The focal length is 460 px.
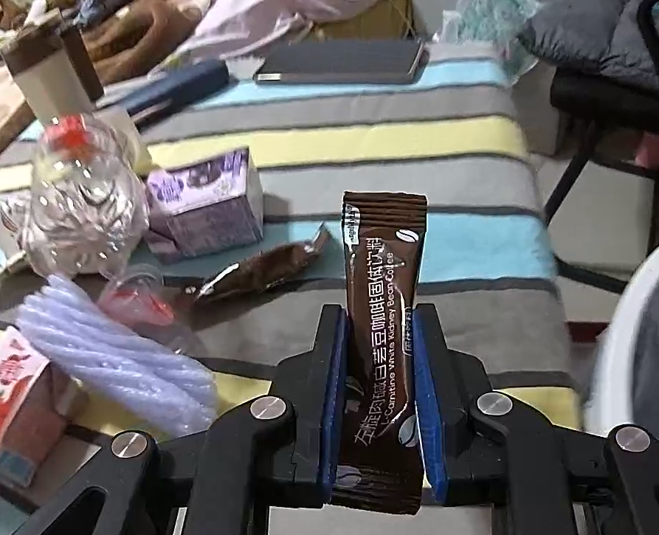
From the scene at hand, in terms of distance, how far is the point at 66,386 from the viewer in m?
0.198

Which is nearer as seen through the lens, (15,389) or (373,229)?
(373,229)

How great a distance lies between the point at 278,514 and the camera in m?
0.159

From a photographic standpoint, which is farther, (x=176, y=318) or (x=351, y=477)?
(x=176, y=318)

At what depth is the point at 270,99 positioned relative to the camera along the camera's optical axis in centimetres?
38.4

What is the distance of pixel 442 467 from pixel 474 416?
0.038 feet

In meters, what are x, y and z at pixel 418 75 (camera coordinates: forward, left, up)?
(0.363, -0.076, 0.165)

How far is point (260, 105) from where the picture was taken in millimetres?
380

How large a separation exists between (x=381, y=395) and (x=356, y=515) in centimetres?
7.6

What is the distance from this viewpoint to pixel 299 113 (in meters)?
0.356

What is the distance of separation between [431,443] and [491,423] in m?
0.012

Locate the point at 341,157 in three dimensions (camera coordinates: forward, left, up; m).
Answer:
(0.302, -0.008, 0.074)

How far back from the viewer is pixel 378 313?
0.121 m

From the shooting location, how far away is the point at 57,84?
403 millimetres

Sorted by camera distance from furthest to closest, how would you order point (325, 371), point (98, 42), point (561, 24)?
point (98, 42), point (561, 24), point (325, 371)

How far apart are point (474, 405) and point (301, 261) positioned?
159 mm

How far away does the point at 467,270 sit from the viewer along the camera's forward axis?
0.216m

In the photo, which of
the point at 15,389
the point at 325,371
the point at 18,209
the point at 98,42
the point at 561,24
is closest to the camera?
the point at 325,371

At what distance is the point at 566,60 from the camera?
0.497 m

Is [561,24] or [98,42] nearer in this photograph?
[561,24]

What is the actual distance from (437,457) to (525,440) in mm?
16

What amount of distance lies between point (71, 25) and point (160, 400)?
40.2 centimetres

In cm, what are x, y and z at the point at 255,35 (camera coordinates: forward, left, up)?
(75.2, 14.4, 42.1)
